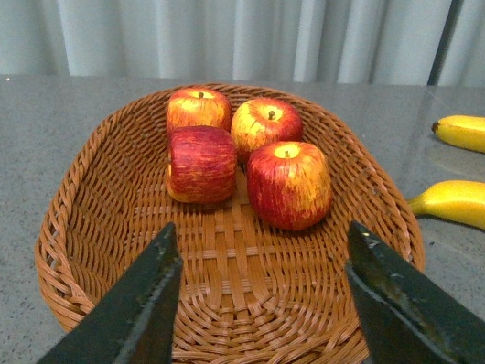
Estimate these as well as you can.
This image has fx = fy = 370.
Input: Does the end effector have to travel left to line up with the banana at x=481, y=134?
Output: no
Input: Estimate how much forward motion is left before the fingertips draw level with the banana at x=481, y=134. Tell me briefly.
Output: Approximately 301 millimetres.
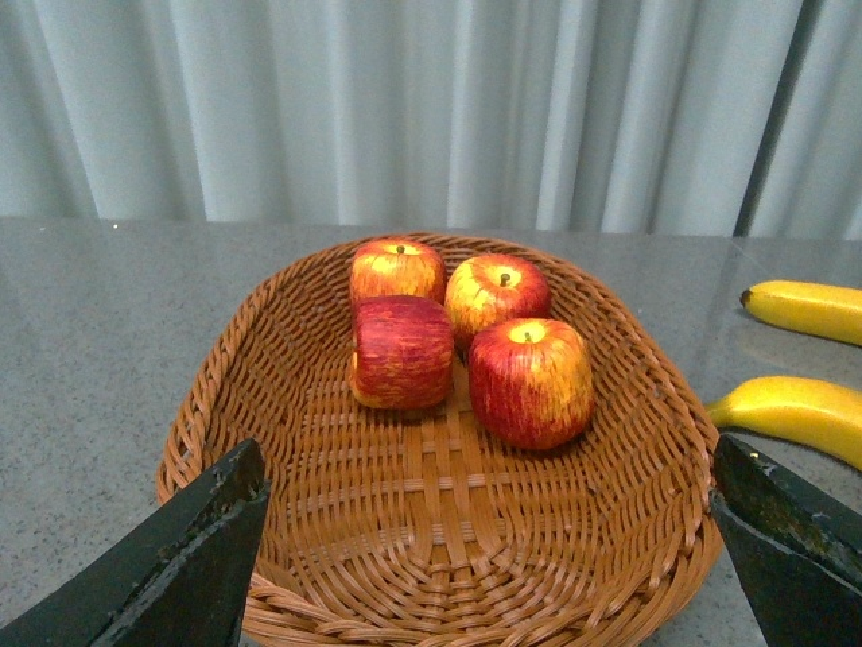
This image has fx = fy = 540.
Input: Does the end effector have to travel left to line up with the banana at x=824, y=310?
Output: no
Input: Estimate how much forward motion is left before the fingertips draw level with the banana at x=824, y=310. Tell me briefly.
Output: Approximately 298 millimetres.
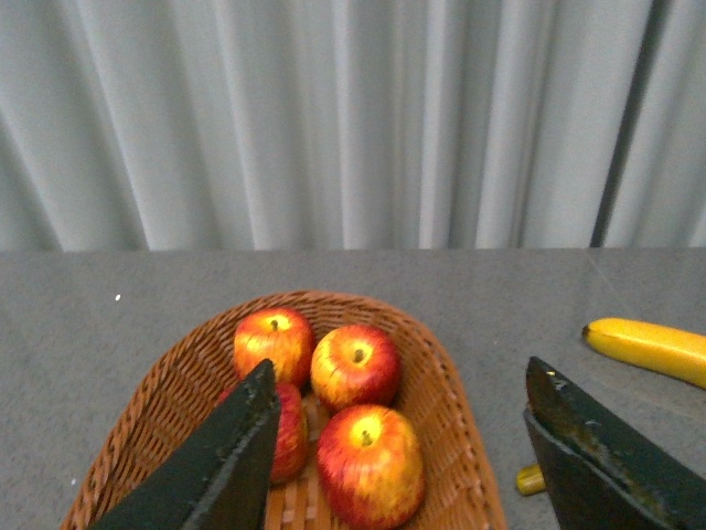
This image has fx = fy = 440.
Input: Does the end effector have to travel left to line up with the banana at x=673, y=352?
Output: no
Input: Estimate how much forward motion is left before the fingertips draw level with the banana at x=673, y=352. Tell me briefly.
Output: Approximately 223 millimetres.
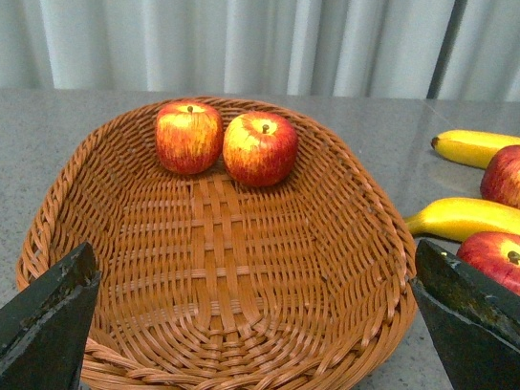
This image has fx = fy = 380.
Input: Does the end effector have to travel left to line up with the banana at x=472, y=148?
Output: no
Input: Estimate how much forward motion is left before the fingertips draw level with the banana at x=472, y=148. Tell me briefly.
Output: Approximately 308 millimetres.
